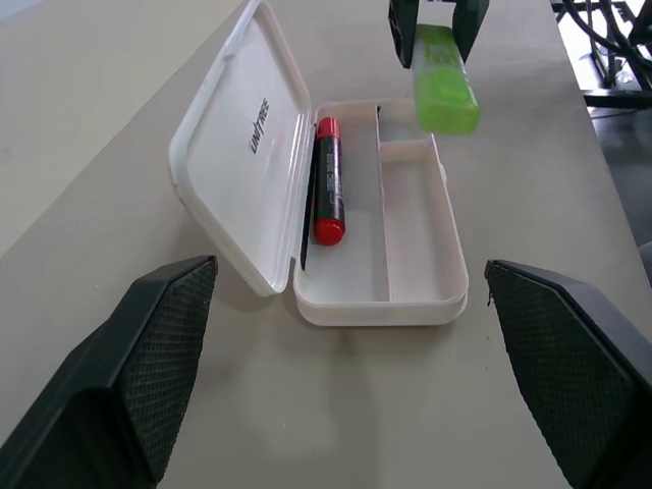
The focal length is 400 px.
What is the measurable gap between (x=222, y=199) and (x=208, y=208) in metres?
0.017

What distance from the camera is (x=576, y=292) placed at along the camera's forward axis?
0.072 m

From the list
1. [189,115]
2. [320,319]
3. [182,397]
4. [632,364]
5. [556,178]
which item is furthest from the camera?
[556,178]

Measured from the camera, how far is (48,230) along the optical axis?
26.3cm

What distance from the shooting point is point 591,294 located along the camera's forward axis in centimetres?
7.2

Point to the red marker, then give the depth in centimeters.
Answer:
[327,179], 22.6 centimeters

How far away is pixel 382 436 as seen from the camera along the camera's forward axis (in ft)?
0.508

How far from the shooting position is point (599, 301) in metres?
0.071

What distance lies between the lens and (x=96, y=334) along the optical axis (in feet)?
0.210

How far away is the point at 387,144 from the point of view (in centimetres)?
25.3

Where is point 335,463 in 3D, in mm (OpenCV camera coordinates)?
(4, 80, 150)

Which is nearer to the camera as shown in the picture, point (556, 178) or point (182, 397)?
point (182, 397)

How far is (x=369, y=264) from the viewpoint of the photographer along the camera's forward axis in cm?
20.9

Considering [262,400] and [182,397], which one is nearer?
[182,397]

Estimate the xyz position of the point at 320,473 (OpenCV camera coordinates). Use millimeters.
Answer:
(-2, 83, 148)

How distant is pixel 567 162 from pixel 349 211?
0.146 m

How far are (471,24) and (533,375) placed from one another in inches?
8.64

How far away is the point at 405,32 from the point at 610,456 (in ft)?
0.757
